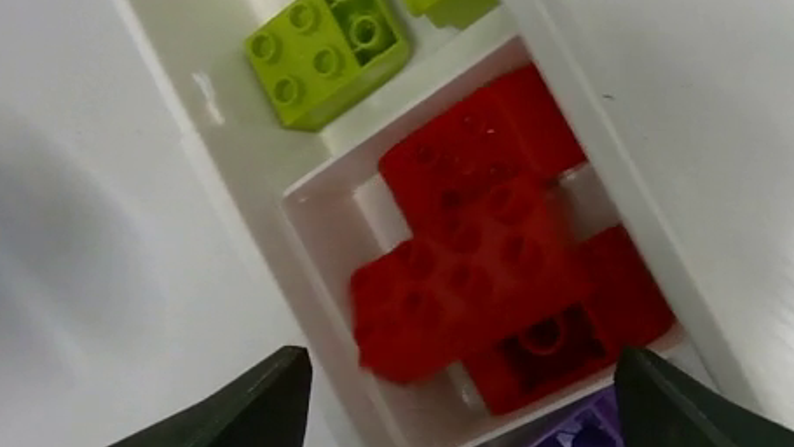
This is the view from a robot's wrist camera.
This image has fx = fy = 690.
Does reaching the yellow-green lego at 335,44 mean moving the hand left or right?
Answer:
left
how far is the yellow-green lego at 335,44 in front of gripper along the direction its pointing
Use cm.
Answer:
10.5 centimetres
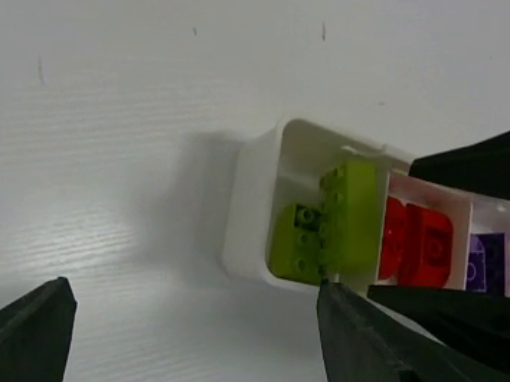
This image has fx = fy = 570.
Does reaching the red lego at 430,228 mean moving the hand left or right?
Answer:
right
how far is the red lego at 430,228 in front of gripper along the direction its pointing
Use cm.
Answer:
17.7 centimetres
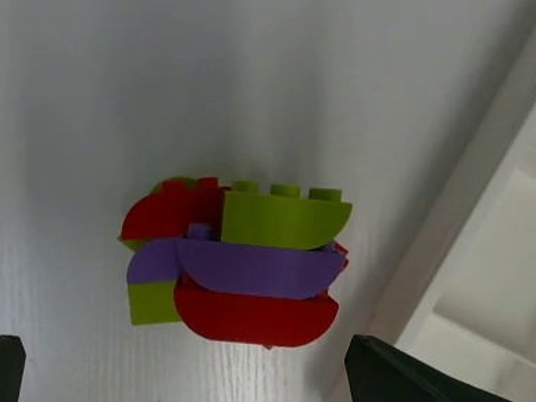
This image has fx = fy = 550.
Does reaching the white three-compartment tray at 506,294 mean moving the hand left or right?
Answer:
right
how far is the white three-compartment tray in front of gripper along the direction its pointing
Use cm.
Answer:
10.0 centimetres
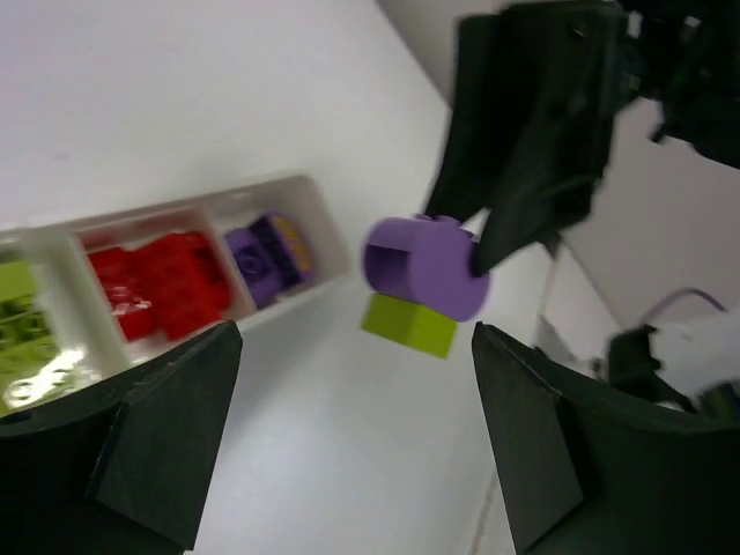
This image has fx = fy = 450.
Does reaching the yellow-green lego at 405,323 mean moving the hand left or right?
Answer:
right
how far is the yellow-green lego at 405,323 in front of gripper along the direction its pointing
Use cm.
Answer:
2.6 centimetres
